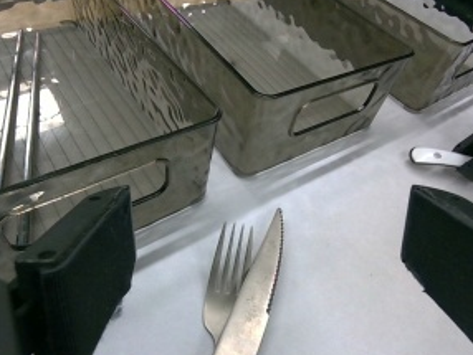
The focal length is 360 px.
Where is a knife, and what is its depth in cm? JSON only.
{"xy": [242, 334], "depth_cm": 18.5}
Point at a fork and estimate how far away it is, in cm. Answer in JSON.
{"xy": [227, 274], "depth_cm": 21.4}
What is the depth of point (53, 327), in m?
0.06
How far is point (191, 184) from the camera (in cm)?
22.2
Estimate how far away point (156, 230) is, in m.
0.23
